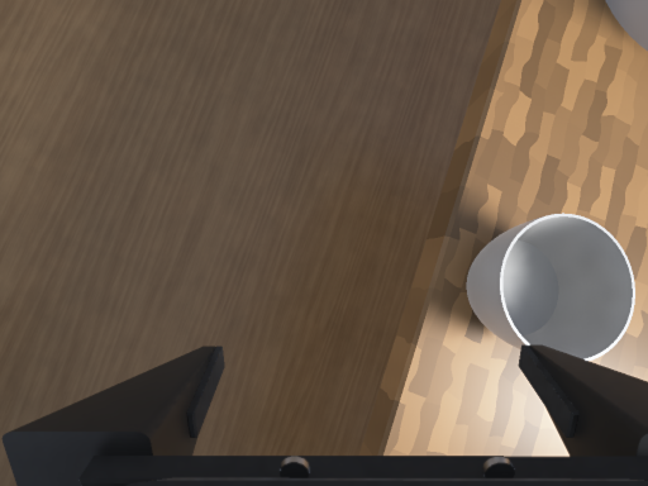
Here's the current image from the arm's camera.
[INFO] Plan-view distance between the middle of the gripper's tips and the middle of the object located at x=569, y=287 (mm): 99
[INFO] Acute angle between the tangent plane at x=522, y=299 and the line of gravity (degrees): 90
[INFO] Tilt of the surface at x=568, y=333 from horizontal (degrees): 80
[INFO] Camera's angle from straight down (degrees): 11
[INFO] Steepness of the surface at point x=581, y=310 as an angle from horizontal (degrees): 79
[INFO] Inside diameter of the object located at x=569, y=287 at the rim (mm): 60
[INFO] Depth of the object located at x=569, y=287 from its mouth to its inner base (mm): 39
